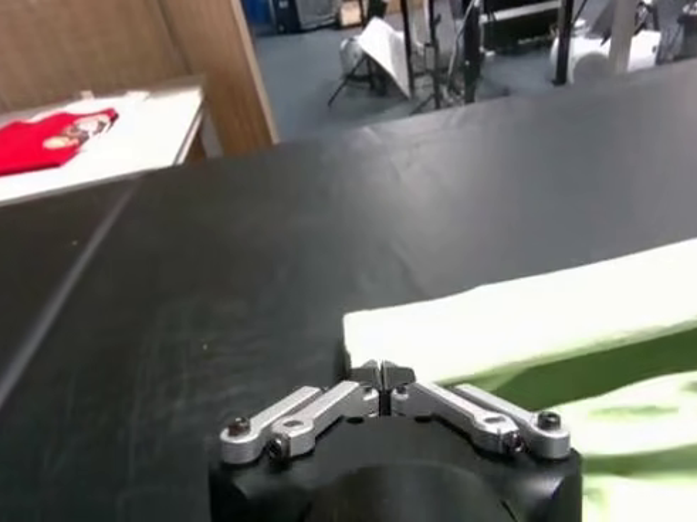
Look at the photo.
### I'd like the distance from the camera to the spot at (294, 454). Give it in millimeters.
~153mm

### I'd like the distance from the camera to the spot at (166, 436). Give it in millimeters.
~266mm

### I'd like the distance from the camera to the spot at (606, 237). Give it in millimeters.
~347mm

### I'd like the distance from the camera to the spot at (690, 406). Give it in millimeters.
~239mm

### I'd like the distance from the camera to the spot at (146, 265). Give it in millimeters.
~428mm

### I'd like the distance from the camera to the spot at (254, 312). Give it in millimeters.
~345mm

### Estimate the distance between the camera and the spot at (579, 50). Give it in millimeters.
~2489mm

